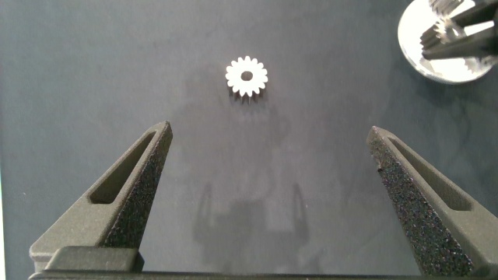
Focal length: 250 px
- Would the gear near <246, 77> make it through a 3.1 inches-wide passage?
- yes
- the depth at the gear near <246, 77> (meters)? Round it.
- 0.32 meters.
